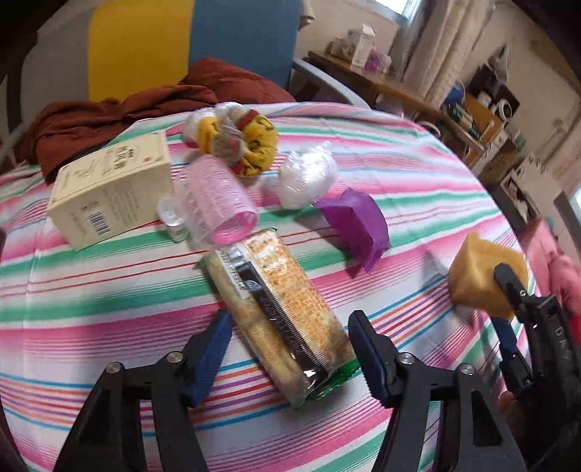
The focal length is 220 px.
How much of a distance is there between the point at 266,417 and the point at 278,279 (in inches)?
3.15

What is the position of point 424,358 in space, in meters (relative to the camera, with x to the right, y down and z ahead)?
(0.104, 0.081, 0.135)

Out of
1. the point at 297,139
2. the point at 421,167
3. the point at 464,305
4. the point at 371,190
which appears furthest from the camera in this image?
the point at 421,167

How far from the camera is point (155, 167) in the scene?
116 millimetres

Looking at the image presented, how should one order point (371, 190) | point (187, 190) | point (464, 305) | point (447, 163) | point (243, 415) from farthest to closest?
point (447, 163) > point (371, 190) > point (464, 305) > point (187, 190) > point (243, 415)

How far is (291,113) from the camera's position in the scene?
10.33 inches

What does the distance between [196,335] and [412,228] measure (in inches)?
8.61

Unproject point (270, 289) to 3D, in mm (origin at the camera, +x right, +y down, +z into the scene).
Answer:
(-10, 18, 115)

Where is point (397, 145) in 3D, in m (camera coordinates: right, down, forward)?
(0.179, -0.180, 0.308)

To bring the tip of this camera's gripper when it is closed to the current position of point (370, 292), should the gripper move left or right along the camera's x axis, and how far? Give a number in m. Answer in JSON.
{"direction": "right", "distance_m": 0.061}

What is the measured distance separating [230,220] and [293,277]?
5.7 centimetres

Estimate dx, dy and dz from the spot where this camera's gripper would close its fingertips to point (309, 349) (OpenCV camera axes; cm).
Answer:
(1.0, 1.2, -2.8)

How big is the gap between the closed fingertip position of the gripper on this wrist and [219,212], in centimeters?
7.5

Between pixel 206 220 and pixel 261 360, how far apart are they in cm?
9.0

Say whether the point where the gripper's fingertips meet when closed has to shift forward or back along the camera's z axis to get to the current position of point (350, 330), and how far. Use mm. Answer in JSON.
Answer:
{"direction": "back", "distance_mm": 25}

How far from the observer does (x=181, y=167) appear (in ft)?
0.607

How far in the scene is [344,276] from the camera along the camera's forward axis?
161 millimetres

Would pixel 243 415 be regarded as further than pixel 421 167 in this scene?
No

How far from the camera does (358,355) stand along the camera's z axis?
0.302 feet

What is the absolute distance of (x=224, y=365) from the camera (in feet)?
0.365

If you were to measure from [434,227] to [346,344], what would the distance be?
19.5 centimetres

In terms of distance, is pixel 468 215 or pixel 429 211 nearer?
pixel 429 211

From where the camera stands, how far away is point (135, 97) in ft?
0.607

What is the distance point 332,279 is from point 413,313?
0.074 m

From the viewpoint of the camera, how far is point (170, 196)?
0.135m

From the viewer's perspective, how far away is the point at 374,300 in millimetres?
154

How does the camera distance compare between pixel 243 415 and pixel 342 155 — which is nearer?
pixel 243 415
